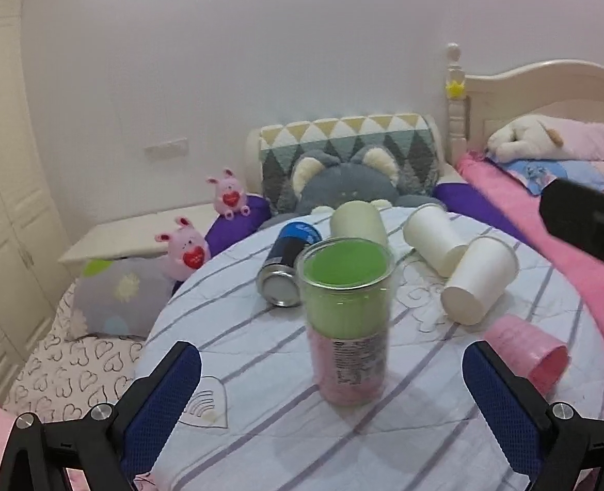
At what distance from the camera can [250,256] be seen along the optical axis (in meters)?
0.497

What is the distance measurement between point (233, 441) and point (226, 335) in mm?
137

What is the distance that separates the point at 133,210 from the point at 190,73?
0.772m

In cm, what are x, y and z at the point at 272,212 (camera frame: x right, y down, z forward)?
(-10.9, -11.9, 115.9)

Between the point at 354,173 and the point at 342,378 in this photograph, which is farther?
the point at 354,173

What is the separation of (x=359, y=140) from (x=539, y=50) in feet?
3.225

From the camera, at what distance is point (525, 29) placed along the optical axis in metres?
0.882

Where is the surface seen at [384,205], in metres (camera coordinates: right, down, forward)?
(0.258, -0.127, 0.972)

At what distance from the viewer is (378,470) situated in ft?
0.618

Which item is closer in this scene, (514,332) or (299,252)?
(514,332)

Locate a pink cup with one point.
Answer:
[528, 357]

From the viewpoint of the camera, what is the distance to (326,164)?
1.048 meters

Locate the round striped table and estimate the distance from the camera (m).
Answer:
(336,480), 0.187 m

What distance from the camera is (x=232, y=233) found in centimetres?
91.7

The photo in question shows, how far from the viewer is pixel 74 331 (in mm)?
1001

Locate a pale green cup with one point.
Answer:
(356, 222)

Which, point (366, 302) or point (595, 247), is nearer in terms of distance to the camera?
point (595, 247)

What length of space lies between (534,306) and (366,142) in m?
0.923

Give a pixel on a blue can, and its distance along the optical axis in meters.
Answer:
(287, 258), 0.367 meters

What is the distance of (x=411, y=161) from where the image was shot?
3.541 feet

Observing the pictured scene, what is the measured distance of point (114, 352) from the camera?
93.1 cm
